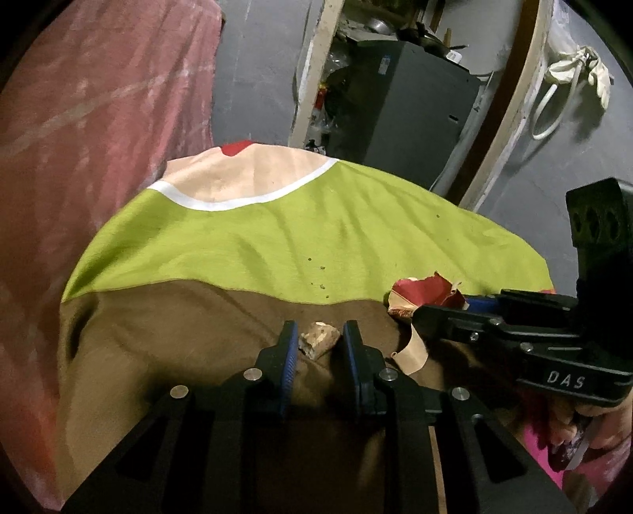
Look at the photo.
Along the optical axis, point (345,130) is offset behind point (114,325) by 1.080 metres.
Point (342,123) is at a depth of 1.193 metres.
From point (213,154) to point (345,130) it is 1.217 metres.
